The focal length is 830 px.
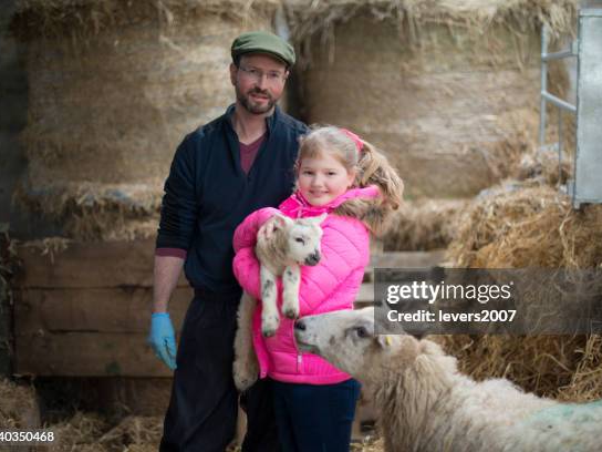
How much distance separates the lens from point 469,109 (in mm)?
5519

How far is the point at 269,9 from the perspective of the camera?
205 inches

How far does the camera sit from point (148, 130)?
501cm

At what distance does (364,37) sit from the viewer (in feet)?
18.3

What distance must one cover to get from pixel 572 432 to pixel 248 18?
3486mm

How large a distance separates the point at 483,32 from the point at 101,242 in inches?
110

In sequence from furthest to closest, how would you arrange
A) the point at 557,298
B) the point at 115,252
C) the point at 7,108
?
the point at 7,108
the point at 115,252
the point at 557,298

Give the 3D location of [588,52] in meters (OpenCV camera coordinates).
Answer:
(1.34, -0.81, 3.83)

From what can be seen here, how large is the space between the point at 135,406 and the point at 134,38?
2.20 m

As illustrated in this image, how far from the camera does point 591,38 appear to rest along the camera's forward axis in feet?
12.5

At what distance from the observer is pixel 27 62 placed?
17.1 ft

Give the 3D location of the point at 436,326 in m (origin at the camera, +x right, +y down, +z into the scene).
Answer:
(0.62, 0.46, 3.75)

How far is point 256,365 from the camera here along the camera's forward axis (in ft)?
9.98

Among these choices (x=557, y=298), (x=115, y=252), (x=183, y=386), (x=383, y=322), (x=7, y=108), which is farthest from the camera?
(x=7, y=108)

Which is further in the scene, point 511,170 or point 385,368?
point 511,170

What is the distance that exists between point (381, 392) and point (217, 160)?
3.56 ft

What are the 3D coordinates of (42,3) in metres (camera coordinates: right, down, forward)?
(-1.54, -1.33, 4.96)

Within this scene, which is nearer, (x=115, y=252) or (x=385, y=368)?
(x=385, y=368)

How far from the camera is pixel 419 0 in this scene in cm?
540

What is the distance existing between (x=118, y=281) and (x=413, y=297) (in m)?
1.92

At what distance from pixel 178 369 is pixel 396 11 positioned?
10.4 feet

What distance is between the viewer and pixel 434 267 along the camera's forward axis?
4805mm

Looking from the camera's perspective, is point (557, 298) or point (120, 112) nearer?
point (557, 298)
